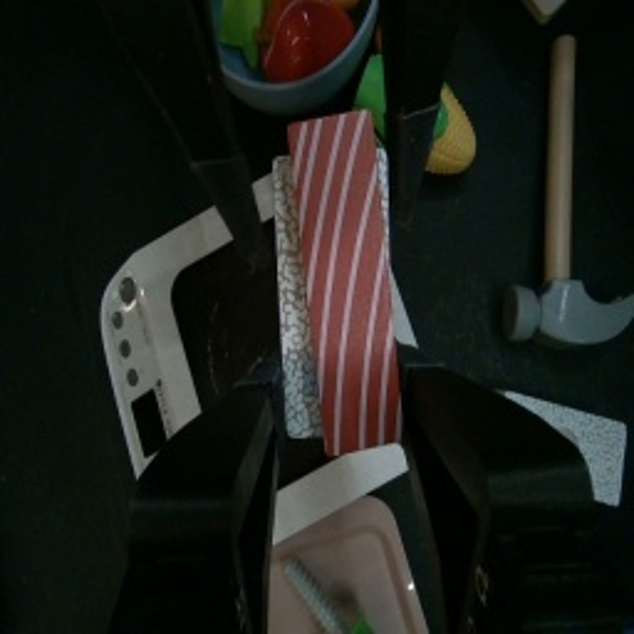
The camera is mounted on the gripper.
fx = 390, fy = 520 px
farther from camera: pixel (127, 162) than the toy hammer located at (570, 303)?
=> yes
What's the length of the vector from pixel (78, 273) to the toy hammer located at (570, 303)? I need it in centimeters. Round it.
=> approximately 31 cm
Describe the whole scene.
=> A dark surface holds a mix of items, seen from above between the black parts of a gripper. In the middle is a red strip with pale diagonal stripes lying over a speckled pale piece and a light-coloured frame. Around it are a bowl of colourful objects, a yellow and green toy-like item, a hammer and a pinkish tray.
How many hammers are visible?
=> Just one
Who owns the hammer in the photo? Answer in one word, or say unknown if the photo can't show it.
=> Unknown
